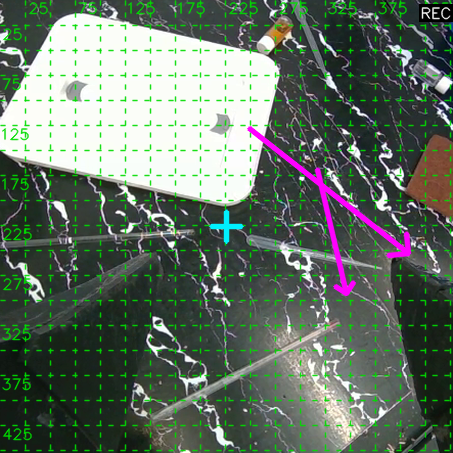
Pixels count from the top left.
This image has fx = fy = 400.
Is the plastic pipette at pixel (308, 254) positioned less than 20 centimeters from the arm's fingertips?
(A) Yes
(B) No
B
